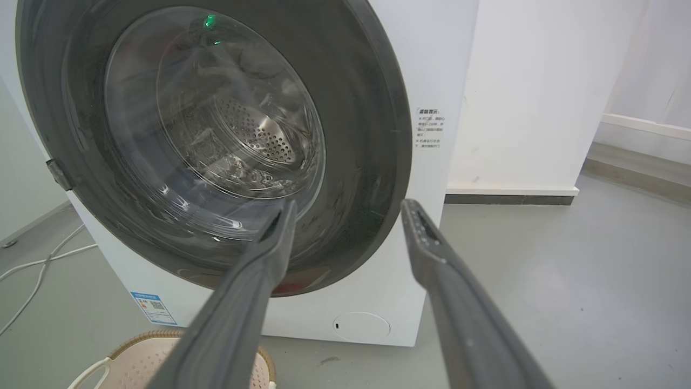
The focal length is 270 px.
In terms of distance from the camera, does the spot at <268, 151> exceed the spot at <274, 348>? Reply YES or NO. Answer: NO
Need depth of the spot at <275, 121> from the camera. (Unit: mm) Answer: 384
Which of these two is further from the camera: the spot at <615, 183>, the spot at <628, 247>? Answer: spot at <615, 183>
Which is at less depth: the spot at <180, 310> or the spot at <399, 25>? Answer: spot at <399, 25>
